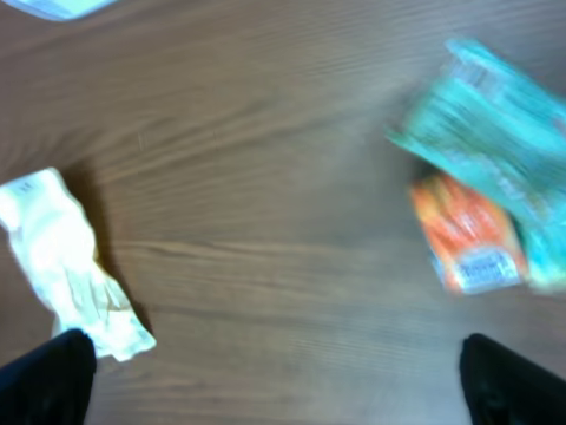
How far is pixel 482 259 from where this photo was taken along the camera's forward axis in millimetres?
245

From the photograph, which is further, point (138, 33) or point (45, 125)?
point (45, 125)

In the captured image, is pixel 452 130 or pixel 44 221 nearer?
pixel 452 130

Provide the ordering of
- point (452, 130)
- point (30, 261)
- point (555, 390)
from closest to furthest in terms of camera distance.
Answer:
point (555, 390)
point (452, 130)
point (30, 261)

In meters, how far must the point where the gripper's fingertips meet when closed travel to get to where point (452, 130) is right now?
0.183

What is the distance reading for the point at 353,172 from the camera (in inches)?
11.53

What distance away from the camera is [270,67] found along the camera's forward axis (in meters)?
0.297

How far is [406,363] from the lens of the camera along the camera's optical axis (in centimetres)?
31.7

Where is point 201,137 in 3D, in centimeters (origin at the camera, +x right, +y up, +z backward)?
(-7.2, 6.6, -33.8)

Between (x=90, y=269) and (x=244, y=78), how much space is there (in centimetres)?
25.4

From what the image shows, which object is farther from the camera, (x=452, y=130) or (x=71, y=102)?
(x=71, y=102)

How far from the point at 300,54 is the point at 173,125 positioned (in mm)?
133

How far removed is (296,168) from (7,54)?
0.346 m

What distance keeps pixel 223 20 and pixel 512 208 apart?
24.8 centimetres

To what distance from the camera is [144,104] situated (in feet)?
1.157

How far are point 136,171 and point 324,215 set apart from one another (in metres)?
0.195

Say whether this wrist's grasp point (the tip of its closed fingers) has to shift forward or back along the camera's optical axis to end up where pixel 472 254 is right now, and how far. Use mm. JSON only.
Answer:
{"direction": "forward", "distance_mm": 152}

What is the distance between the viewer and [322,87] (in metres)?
0.285

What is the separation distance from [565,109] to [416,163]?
9.4cm

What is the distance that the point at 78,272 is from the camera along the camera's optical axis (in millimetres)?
394

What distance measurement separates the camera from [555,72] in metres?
0.228

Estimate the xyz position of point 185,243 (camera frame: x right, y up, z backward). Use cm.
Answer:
(-9.5, -3.1, -37.6)

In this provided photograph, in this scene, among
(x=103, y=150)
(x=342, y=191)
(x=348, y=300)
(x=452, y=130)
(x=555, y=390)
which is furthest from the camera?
(x=103, y=150)

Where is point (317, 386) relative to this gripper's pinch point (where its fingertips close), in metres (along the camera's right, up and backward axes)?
(0.032, -0.129, -0.265)

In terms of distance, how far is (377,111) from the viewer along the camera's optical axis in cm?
27.4

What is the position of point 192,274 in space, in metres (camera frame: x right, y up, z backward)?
(-0.090, -0.062, -0.383)

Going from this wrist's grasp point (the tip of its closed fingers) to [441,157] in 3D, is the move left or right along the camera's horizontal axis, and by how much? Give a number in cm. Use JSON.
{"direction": "right", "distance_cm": 9.4}
